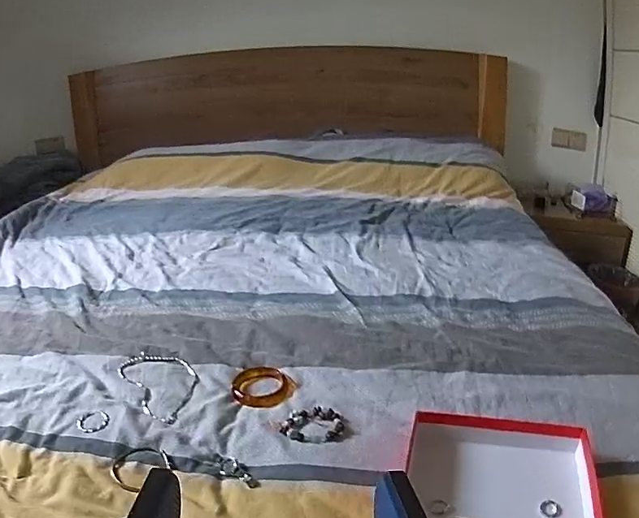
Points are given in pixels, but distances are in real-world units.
> Judging from the image, how far is the spot at (x=297, y=472) from the spot at (x=627, y=413)?
Around 45.2 cm.
> Guess how far the spot at (x=43, y=174) is from the lens.
Around 199.2 cm.
> Estimate how far from the lens the spot at (x=511, y=377) is.
Around 65.0 cm.
> which is deeper the spot at (x=297, y=472) or the spot at (x=118, y=241)
The spot at (x=118, y=241).
> How far off is the spot at (x=526, y=353) from whoever took this picture?
Around 71.3 cm.
> Work out how much farther the spot at (x=262, y=256) lies from the camera than the spot at (x=627, y=413) does.
Around 53.7 cm.
> Estimate the true distance between the spot at (x=43, y=174) and the spot at (x=511, y=377).
Around 208.3 cm.
